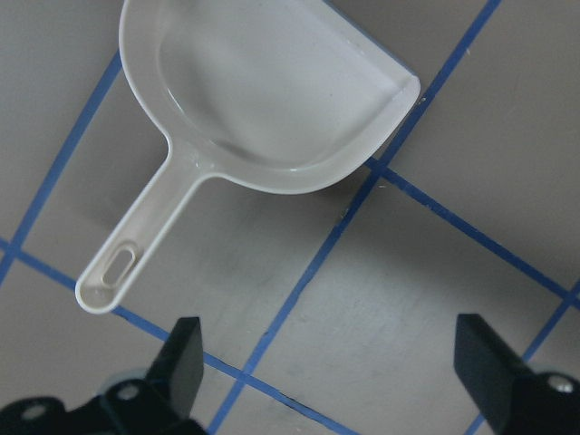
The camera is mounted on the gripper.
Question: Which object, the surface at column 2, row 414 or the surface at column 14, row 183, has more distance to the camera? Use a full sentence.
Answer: Between the surface at column 2, row 414 and the surface at column 14, row 183, the more distant from the lens is the surface at column 14, row 183.

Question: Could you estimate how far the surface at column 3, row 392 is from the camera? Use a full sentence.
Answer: The distance between the lens and the surface at column 3, row 392 is 398 mm.

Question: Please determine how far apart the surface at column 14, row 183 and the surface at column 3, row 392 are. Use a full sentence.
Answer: Between the surface at column 14, row 183 and the surface at column 3, row 392, the distance is 201 mm.

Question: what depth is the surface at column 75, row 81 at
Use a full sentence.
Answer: In camera coordinates, the surface at column 75, row 81 has a depth of 354 mm.

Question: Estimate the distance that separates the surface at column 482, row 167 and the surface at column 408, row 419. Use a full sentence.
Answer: Taking depth into account, the surface at column 482, row 167 and the surface at column 408, row 419 are 264 mm apart.

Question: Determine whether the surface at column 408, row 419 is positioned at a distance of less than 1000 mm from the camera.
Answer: Yes.

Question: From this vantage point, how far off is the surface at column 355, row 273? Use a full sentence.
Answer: The surface at column 355, row 273 is at a depth of 402 mm.

